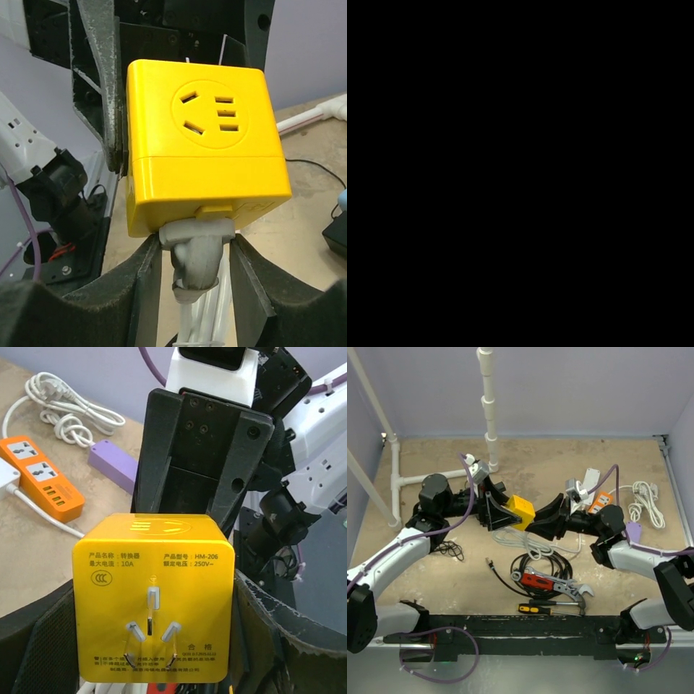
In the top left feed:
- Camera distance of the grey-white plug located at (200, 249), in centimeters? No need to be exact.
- 12 centimeters from the camera.
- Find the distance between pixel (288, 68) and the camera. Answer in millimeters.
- I'd say 679 millimeters.
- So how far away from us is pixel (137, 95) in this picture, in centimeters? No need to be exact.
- Somewhere near 11 centimeters.
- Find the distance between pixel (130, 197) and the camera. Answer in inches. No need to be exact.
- Roughly 5 inches.
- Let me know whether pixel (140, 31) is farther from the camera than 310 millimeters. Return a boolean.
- False
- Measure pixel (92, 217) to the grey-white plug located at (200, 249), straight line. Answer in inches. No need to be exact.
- Close to 18 inches.
